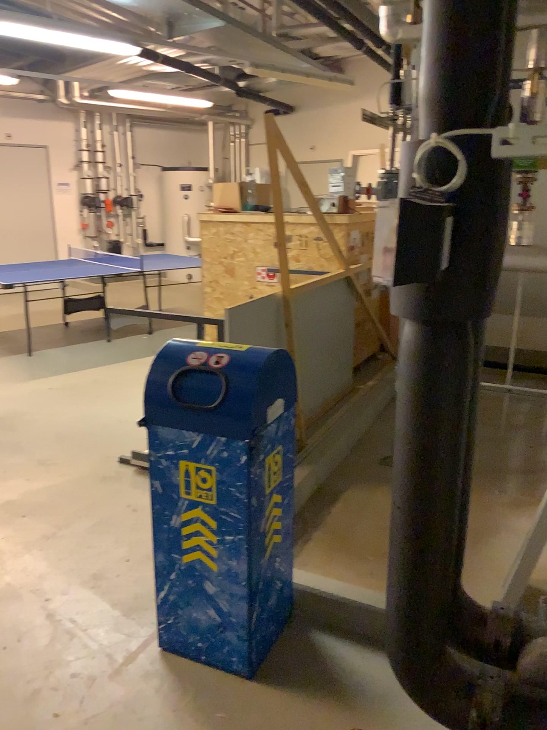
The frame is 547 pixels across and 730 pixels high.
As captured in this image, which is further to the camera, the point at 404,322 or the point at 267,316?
the point at 267,316

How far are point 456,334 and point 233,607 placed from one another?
121 centimetres

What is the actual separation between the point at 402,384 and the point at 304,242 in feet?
10.6

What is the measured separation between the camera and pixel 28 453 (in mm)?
3668

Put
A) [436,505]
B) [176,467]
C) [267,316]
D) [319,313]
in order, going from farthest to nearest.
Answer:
[319,313], [267,316], [176,467], [436,505]

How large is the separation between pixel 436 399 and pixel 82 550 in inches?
77.9

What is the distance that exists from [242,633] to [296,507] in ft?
3.70

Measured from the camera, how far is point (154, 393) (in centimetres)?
187

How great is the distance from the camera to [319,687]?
1.95 m

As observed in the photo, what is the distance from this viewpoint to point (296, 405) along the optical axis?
422cm

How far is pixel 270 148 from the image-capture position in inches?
132

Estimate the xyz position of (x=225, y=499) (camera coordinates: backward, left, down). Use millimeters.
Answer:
(-1837, 144, 431)

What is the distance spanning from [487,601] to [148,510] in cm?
156

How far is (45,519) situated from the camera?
2.93 metres

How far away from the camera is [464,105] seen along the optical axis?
1130 millimetres

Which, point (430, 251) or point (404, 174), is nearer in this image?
point (430, 251)

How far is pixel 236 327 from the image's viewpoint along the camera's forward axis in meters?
3.37

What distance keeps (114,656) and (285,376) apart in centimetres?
113

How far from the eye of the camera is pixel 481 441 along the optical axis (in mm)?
3828

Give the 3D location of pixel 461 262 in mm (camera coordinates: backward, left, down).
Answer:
(-1215, -380, -190)

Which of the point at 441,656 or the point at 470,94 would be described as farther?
the point at 441,656

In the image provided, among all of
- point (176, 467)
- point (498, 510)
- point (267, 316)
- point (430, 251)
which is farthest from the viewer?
point (267, 316)

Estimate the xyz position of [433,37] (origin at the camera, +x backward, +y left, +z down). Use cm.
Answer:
(-110, -29, -58)
